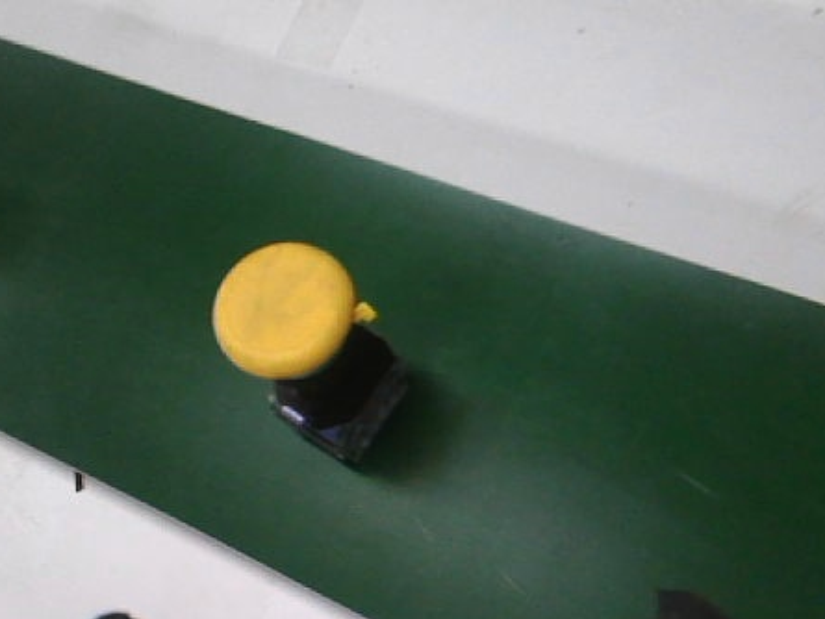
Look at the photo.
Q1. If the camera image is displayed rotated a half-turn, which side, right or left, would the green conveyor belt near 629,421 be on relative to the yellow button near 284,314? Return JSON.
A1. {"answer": "left"}

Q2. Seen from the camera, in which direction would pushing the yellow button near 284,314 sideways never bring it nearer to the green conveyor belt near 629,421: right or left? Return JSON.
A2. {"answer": "left"}

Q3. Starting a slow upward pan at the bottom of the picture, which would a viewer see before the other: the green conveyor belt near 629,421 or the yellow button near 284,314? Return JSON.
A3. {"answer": "the green conveyor belt"}

